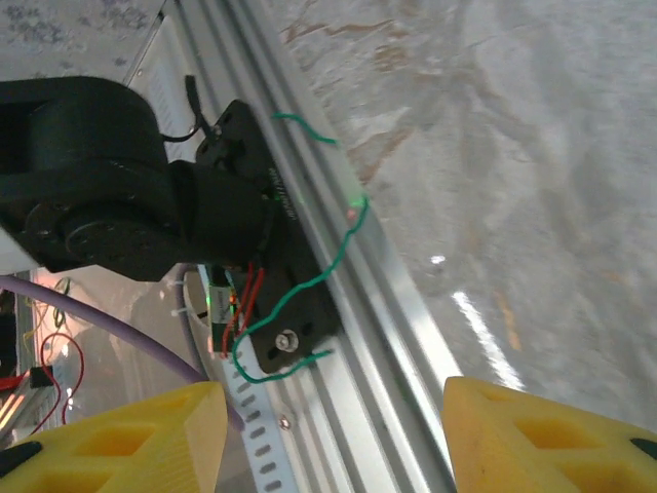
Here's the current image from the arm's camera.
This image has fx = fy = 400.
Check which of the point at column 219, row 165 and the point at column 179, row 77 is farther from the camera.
point at column 179, row 77
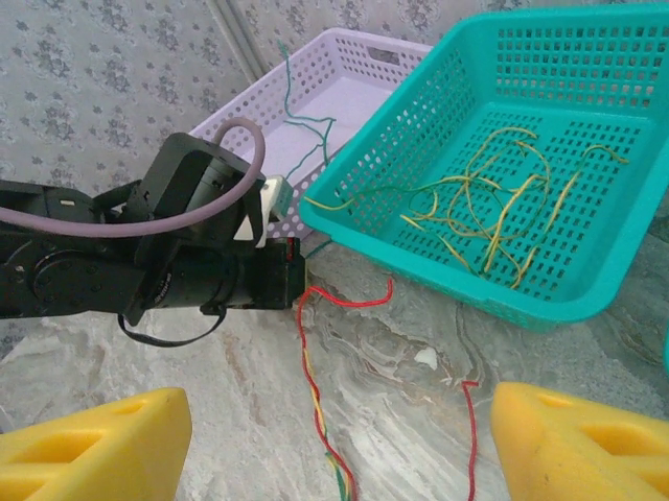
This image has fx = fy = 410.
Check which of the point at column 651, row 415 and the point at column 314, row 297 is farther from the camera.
point at column 314, row 297
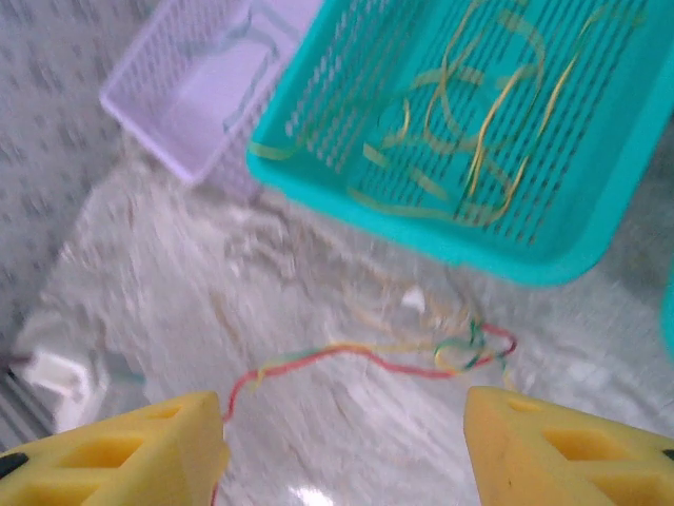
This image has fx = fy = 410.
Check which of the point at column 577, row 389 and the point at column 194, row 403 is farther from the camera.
point at column 577, row 389
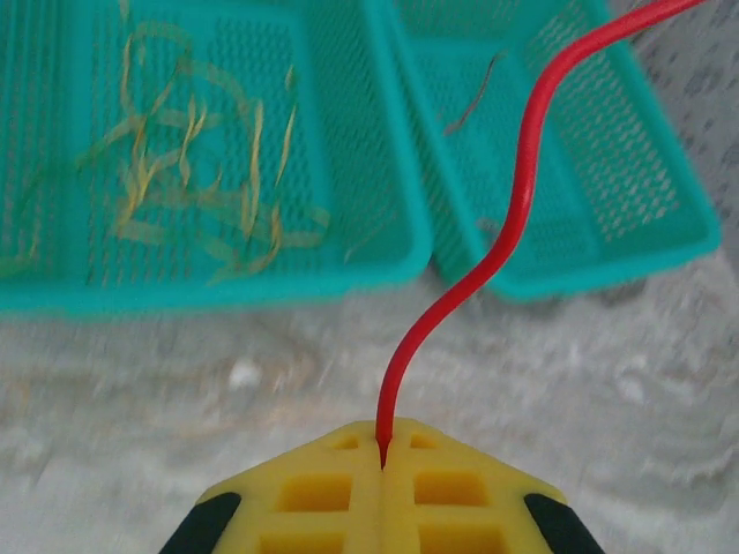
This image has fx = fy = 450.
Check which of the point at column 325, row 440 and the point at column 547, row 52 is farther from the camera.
point at column 547, row 52
